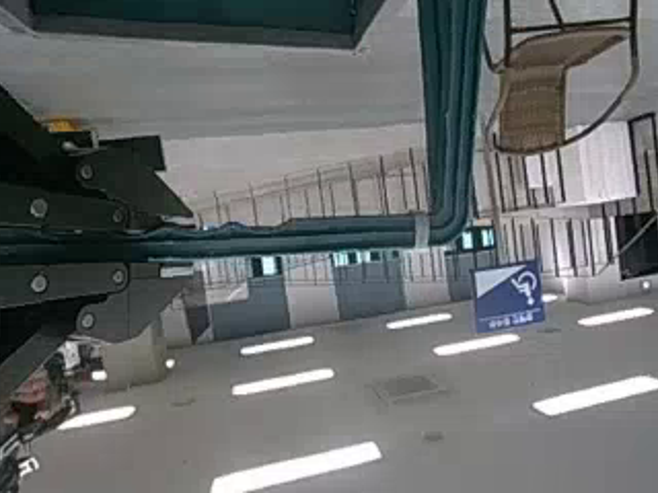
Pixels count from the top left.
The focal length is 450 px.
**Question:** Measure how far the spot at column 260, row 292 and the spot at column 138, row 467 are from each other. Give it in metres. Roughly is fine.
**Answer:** 4.55m

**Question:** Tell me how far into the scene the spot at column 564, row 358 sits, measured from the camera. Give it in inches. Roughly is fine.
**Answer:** 182in

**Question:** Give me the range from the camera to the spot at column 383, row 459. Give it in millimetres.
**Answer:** 3318mm

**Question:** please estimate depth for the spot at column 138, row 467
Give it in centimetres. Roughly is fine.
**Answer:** 398cm

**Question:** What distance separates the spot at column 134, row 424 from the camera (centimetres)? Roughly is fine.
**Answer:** 500cm

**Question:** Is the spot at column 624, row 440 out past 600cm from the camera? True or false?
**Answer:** false

